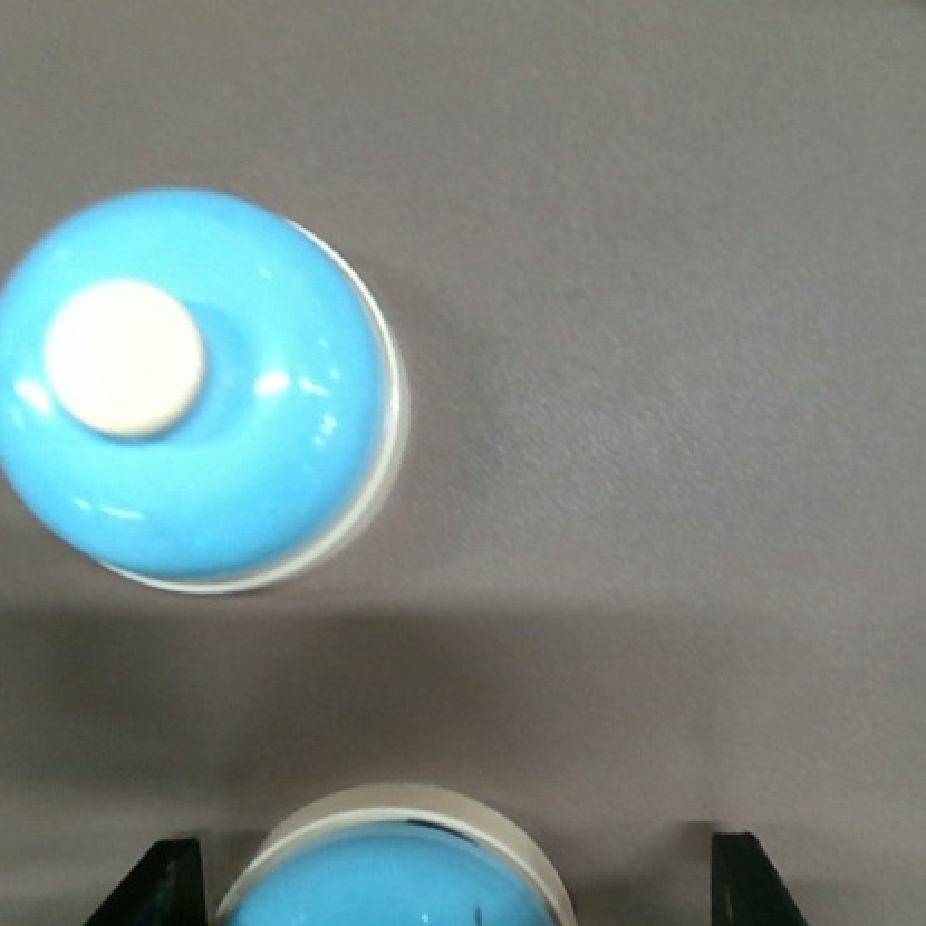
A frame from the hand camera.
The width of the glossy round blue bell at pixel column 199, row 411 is 60 mm.
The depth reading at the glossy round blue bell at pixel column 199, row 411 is 112 mm.
